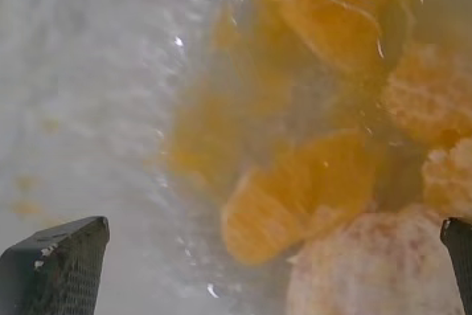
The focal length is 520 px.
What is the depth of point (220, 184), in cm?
15.7
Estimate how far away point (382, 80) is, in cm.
12.5
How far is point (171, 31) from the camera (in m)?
0.142
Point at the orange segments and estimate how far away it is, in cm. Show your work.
Pixel: (360, 139)
Opposite edges: (223, 229), (378, 158)
Apparent size = √((378 − 223)² + (229 − 158)²) = 170 px
Real size ≈ 4.7 cm
Depth = focal length × real size / apparent size = 520 × 4.7 / 170 = 14.4 cm
